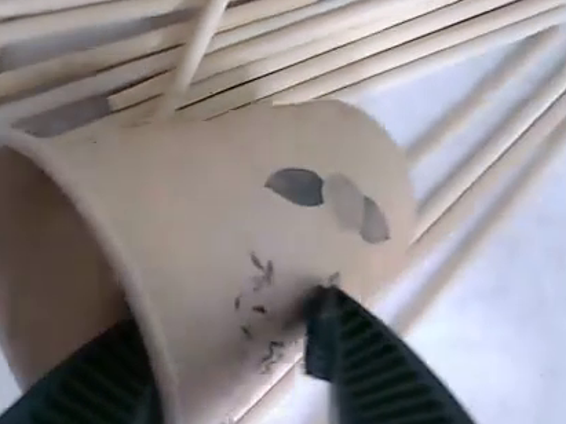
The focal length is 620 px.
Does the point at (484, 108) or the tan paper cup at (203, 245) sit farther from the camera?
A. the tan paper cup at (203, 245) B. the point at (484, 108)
B
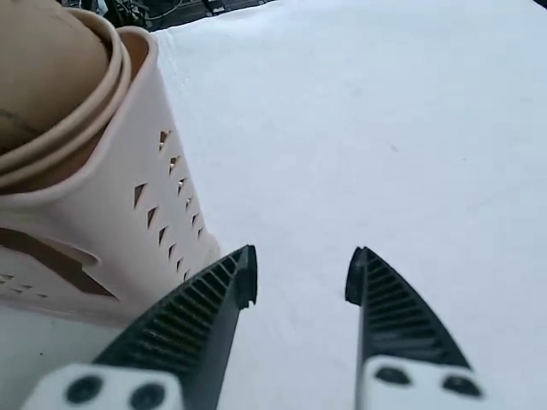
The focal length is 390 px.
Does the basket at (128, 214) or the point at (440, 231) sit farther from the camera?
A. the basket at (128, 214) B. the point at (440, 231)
B
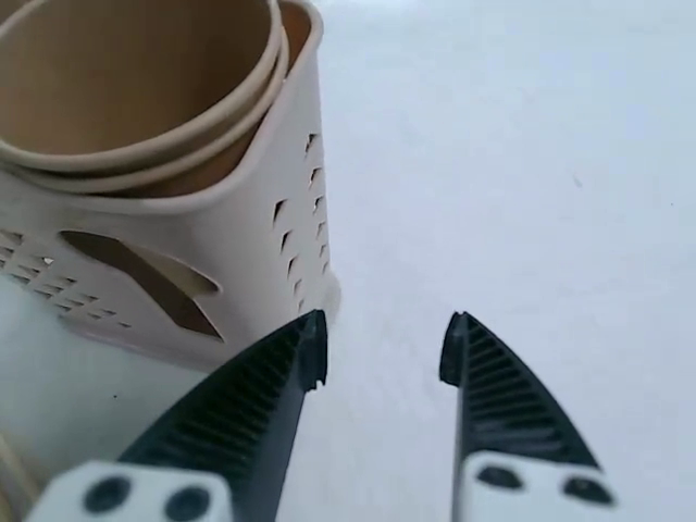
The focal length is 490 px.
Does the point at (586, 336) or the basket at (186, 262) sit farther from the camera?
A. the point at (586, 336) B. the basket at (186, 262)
A
